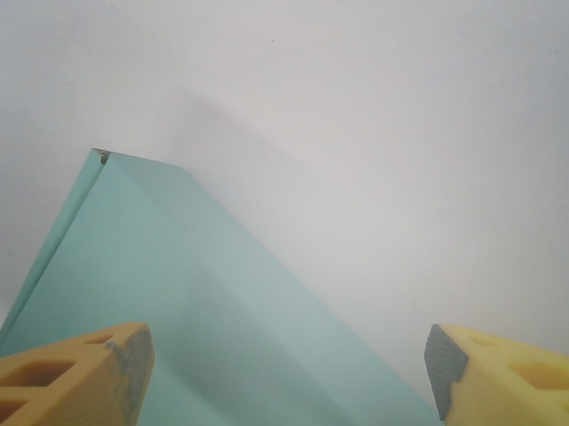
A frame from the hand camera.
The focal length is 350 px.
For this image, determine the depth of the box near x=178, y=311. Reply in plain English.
The box near x=178, y=311 has a depth from the camera of 10 centimeters.
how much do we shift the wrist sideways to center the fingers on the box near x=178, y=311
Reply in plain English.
The left-right offset of the box near x=178, y=311 with respect to the end effector is 3 centimeters to the left.
